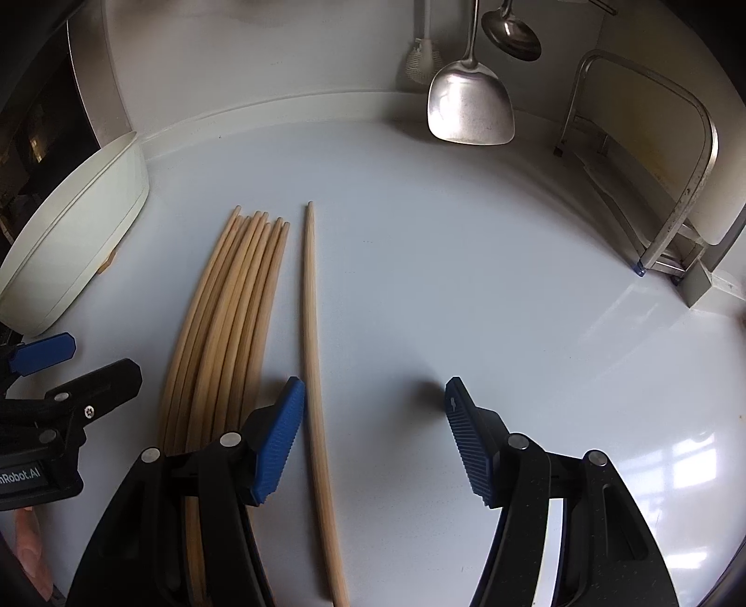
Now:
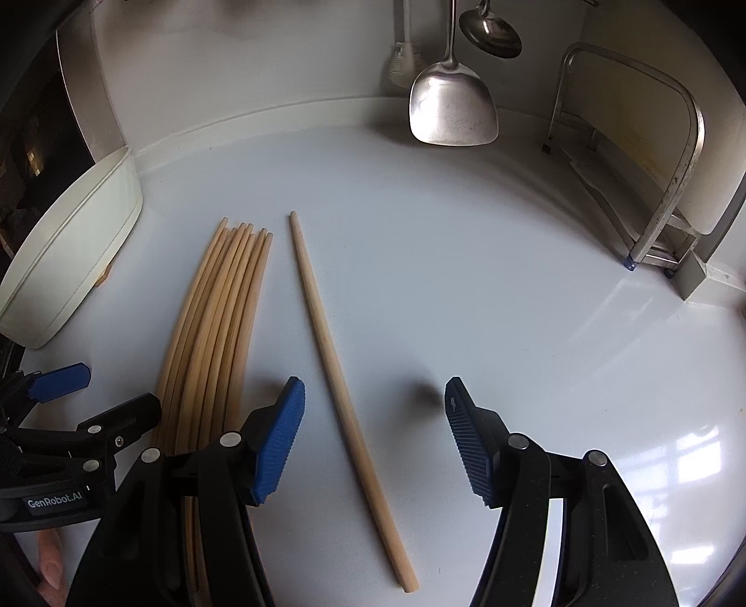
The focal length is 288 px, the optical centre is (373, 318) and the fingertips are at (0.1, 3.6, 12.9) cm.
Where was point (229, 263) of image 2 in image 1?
[243, 253]
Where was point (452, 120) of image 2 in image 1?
[469, 119]
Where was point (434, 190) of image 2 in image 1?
[452, 188]
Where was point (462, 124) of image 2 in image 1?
[479, 123]
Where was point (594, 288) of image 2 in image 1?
[602, 292]
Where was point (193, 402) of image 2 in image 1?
[205, 399]
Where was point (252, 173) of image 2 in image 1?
[265, 161]
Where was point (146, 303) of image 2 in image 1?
[152, 293]
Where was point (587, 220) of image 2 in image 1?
[599, 224]
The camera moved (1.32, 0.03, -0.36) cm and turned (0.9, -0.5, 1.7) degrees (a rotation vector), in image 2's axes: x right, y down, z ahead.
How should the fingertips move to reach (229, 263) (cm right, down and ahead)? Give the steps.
In image 1: (243, 253)
Lens distortion: too large to triangulate
Depth: about 16.8 cm
Right of the camera: about -9.4 cm
Down from the camera: about -3.5 cm
From the fingertips = (right, down, depth) - fingertips = (-9.4, -3.5, 16.8) - (0.1, 3.6, 12.9) = (-9.5, -7.1, 3.9) cm
Between the fingers? no
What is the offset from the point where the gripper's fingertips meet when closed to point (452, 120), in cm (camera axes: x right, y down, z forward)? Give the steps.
In image 1: (469, 119)
Lens distortion: too large to triangulate
Depth: about 22.9 cm
Right of the camera: about 7.8 cm
Down from the camera: about -19.6 cm
From the fingertips = (right, down, depth) - fingertips = (7.8, -19.6, 22.9) - (0.1, 3.6, 12.9) = (7.7, -23.2, 10.0) cm
Between the fingers? no
